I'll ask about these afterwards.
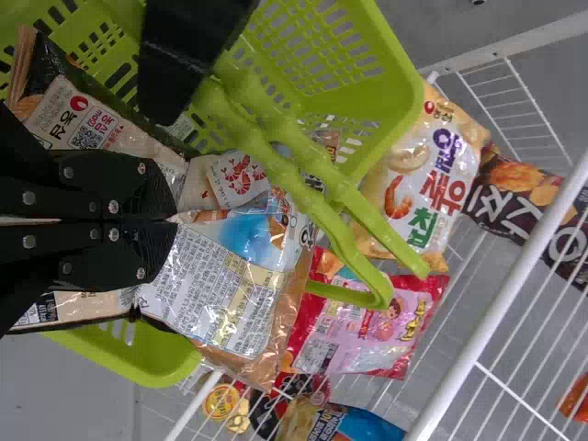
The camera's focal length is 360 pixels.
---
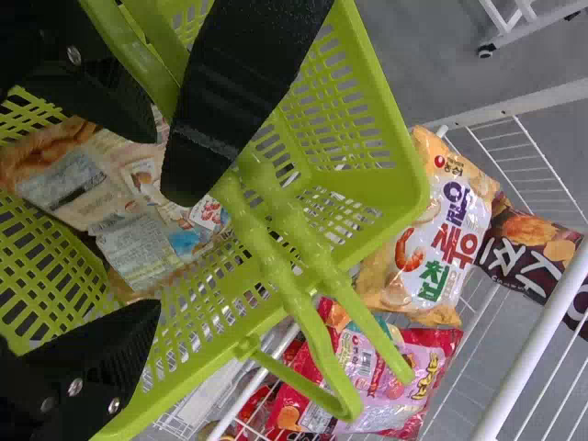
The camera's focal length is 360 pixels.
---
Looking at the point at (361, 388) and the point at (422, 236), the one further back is the point at (422, 236).
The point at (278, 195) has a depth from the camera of 135 millimetres.
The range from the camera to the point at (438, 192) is 527 millimetres.
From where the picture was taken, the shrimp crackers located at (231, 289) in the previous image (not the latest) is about 160 millimetres away.
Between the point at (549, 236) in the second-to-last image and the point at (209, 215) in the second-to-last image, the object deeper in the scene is the point at (549, 236) in the second-to-last image.
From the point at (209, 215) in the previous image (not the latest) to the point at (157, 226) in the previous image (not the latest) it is 23 millimetres.
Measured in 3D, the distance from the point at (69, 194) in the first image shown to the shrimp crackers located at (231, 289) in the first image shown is 76 millimetres.
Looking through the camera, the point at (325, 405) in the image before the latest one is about 489 millimetres away.
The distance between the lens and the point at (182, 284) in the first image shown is 157 millimetres.
